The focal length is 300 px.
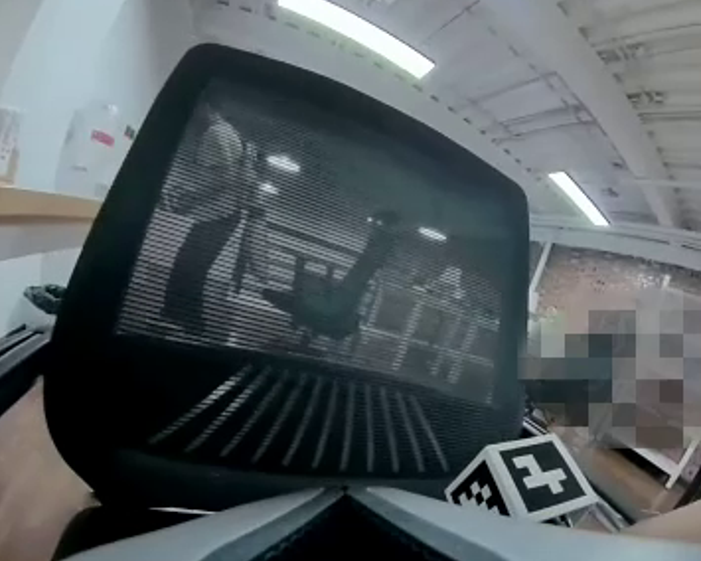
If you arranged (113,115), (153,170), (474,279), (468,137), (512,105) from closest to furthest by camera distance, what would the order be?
1. (153,170)
2. (474,279)
3. (113,115)
4. (512,105)
5. (468,137)

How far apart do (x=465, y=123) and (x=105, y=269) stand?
420.8cm

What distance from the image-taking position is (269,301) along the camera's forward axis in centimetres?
25.5

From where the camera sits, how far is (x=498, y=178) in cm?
41.6

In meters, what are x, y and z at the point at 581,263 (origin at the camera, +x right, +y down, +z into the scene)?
(3.551, -0.398, 4.067)

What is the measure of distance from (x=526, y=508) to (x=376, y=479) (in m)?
0.18

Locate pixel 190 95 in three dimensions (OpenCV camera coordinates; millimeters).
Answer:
(-153, -191, 263)

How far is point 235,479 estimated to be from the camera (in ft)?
0.76

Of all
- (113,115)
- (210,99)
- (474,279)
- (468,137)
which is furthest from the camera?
(468,137)

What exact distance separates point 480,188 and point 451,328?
20.3 cm

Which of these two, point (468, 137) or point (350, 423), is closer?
point (350, 423)

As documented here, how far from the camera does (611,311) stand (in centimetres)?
347.9

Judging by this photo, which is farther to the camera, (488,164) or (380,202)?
(488,164)

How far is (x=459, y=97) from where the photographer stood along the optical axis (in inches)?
124.56

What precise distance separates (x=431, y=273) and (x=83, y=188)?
1.98 metres

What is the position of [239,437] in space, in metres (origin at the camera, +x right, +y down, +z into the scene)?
(-0.099, 0.137, 0.229)

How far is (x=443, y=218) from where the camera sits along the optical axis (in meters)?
0.35

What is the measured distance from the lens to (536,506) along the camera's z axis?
14.2 cm

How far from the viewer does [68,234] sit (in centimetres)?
30.6

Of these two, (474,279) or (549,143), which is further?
(549,143)

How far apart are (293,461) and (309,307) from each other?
0.503 ft

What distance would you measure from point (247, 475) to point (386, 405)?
6.12 inches

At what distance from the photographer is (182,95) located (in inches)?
10.18
